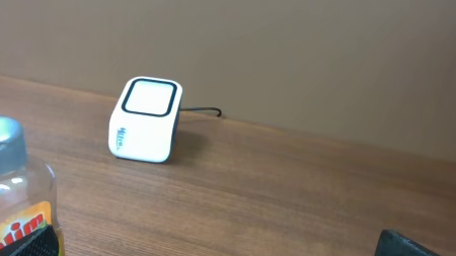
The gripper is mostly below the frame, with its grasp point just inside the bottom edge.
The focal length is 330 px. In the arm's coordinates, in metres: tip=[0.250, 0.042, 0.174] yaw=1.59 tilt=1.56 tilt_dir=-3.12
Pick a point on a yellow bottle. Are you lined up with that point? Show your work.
Yellow bottle: pixel (4, 192)
Going straight down, the gripper lands: below the image
Error right in the image ≈ -0.121 m
Error up in the image ≈ 0.088 m
Image right, in the arm's axes = (cos(yaw), sin(yaw)) = (cos(1.59), sin(1.59)) = (-0.019, 1.000)
Image up, in the arm's axes = (-sin(yaw), cos(yaw)) = (-1.000, -0.019)
Move = error right * image right + error up * image up = -0.121 * (-0.019, 1.000) + 0.088 * (-1.000, -0.019) = (-0.086, -0.123) m
Target = tip + move = (0.250, 0.042) + (-0.086, -0.123) = (0.164, -0.081) m
Distance to move = sqrt((-0.086)^2 + (-0.123)^2) = 0.150 m
Lined up (within 0.02 m)? 0.150 >= 0.02, so no
